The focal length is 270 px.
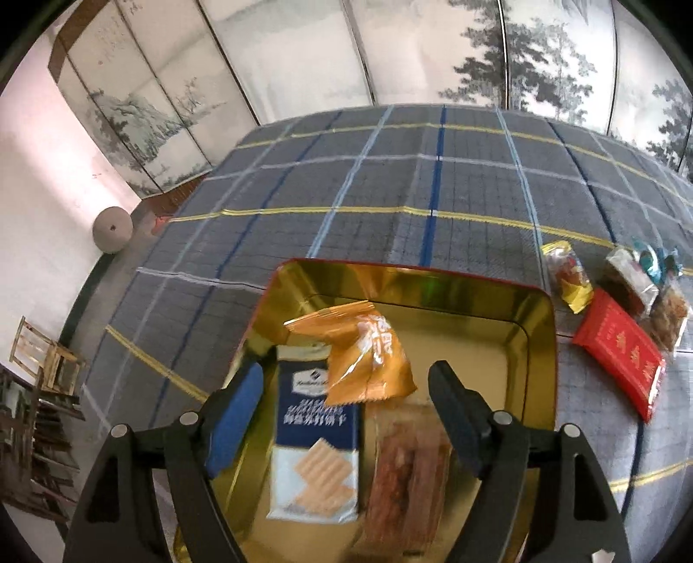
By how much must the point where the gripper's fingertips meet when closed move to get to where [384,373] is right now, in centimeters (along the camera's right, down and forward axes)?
(2.2, 0.9, 1.0)

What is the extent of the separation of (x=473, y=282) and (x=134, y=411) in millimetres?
333

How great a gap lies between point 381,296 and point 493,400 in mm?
105

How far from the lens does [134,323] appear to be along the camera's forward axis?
0.272 m

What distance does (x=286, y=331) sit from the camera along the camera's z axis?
0.191 meters

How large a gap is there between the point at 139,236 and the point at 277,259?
2.556 meters

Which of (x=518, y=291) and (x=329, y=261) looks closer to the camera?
(x=518, y=291)

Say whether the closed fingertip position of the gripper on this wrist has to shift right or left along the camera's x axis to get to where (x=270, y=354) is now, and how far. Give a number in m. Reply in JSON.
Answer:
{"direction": "left", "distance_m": 0.052}

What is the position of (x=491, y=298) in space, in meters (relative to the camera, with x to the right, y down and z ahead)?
(0.088, 0.002, 0.143)

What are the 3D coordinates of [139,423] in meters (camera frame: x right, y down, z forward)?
(-0.214, 0.134, 0.191)

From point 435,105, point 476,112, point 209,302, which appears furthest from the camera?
point 435,105

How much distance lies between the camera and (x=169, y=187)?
4.567 ft

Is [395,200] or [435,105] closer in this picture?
[395,200]

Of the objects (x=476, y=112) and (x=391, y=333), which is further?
(x=476, y=112)

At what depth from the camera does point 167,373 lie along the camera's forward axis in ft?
0.704

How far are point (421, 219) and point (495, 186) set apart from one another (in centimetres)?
10.2

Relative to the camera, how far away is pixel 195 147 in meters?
1.137

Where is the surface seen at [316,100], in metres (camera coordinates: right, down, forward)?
(-0.111, -0.753, 0.833)

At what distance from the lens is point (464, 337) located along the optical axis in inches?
6.56

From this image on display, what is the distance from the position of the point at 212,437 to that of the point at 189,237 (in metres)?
0.348

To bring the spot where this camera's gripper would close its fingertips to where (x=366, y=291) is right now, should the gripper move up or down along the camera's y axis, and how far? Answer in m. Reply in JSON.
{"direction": "up", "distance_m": 0.037}

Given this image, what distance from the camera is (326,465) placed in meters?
0.130

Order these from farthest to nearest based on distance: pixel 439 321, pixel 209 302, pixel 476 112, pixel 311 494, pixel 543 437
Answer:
pixel 476 112, pixel 209 302, pixel 439 321, pixel 311 494, pixel 543 437

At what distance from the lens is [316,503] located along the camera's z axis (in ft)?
0.387

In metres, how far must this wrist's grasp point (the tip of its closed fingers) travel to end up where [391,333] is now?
0.037

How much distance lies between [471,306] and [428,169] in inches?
7.57

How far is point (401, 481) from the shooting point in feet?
0.376
